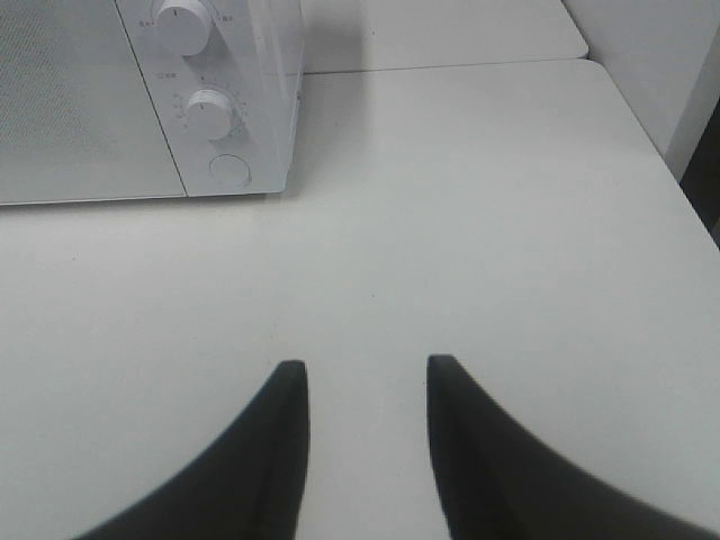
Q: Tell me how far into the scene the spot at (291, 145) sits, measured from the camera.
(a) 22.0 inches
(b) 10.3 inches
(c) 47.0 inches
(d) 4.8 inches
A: (a)
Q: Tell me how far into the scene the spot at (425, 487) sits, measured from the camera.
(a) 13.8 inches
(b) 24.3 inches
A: (a)
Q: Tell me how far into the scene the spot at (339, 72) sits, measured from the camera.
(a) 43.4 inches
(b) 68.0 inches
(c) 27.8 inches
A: (c)
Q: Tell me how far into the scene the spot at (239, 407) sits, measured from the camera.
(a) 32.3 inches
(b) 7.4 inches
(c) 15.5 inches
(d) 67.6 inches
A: (c)
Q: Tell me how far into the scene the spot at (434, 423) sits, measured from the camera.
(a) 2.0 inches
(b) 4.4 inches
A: (b)
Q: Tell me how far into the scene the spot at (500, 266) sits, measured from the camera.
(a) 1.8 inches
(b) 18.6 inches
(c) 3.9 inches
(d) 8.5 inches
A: (b)
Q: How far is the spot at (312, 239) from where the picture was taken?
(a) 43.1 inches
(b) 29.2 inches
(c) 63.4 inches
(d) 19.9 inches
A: (d)
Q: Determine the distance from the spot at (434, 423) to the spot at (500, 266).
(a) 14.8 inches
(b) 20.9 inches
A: (a)
